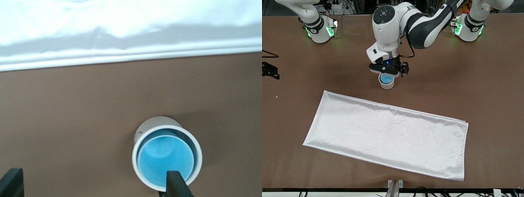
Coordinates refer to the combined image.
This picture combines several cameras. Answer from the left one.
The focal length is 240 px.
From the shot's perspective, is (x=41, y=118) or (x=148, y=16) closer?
(x=148, y=16)

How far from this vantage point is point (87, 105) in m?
0.42

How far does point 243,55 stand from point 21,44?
14.51 inches

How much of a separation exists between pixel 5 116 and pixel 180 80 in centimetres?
31.3

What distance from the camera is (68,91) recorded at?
413 mm

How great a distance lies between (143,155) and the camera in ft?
1.15

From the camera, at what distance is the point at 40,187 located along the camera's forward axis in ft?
1.43

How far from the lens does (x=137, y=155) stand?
0.34 m

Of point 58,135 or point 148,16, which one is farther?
point 58,135

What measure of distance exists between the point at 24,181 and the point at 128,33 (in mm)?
322

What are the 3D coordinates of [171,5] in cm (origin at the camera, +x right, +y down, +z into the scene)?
(6.5, -15.0, 39.2)

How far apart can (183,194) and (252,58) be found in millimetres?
346

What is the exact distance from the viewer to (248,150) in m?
0.42

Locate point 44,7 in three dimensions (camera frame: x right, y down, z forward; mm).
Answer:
(-146, -154, 393)

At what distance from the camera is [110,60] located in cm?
39.9

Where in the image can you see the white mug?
(158,122)

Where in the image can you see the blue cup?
[161, 157]

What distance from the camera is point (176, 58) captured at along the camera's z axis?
0.41 meters
